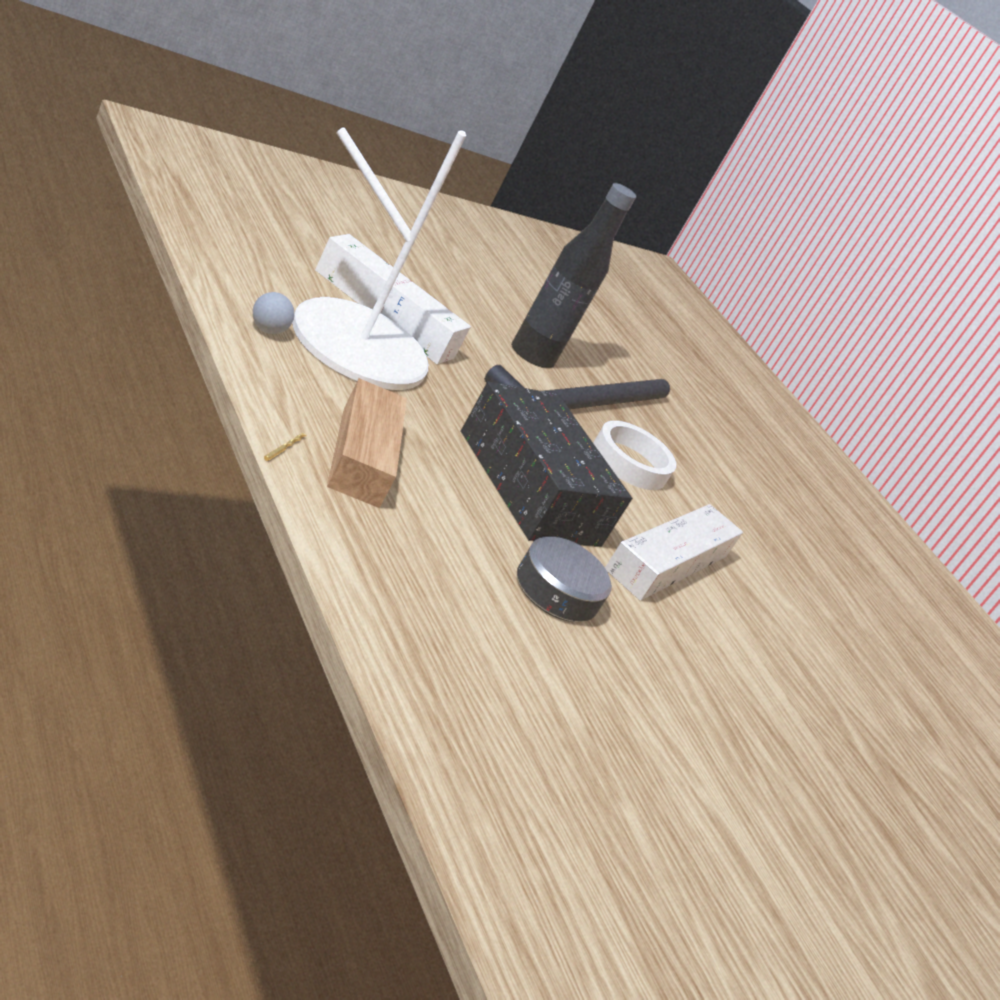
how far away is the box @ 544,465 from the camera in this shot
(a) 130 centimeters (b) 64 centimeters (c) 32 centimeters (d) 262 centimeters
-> a
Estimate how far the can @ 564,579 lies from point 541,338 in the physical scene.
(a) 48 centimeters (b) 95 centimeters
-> a
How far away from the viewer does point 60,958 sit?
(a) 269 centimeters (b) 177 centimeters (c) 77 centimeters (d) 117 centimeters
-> b
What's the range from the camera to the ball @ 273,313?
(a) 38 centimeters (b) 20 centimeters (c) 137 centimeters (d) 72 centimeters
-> c
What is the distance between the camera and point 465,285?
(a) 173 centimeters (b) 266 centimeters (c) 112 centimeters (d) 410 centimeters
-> a
